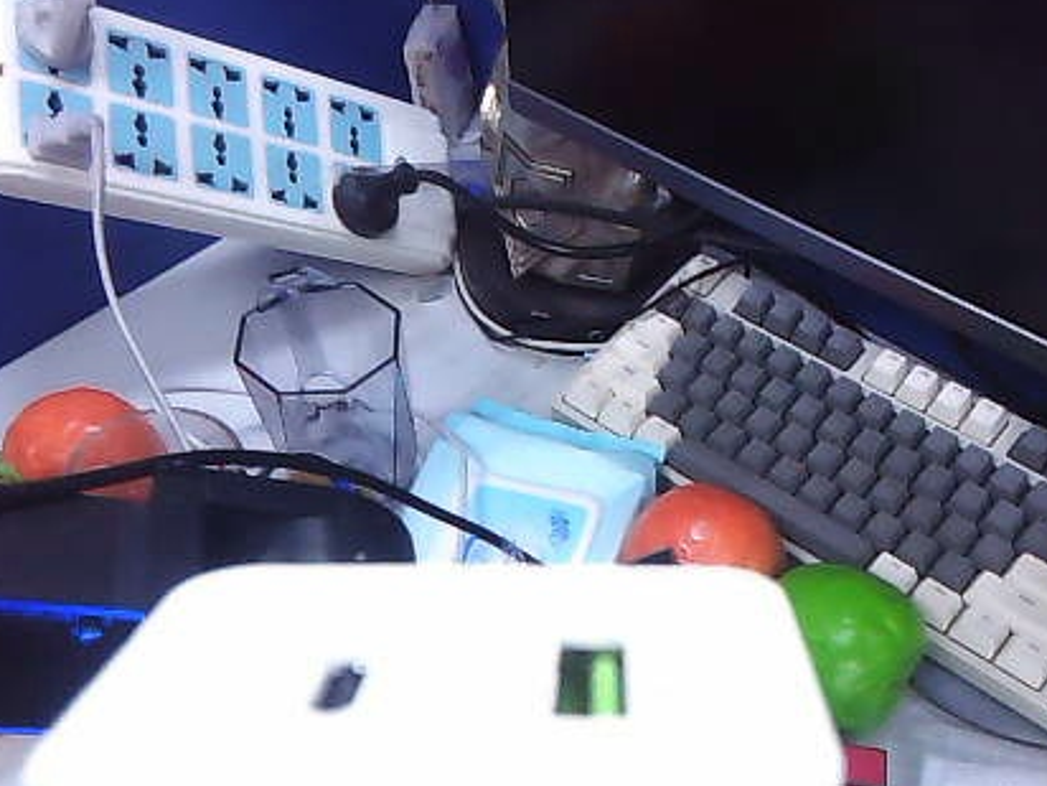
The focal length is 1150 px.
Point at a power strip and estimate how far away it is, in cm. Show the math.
Position in the image: (227, 141)
Edges: (183, 227), (219, 44)
Apparent size = √((219 - 183)² + (227 - 44)²) = 187 px
Physical size ≈ 10.3 cm
Distance from the camera = focal length · physical size / apparent size = 1150 · 10.3 / 187 = 63.3 cm
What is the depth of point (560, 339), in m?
0.690
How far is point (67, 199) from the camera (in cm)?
57.9
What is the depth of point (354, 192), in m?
0.657
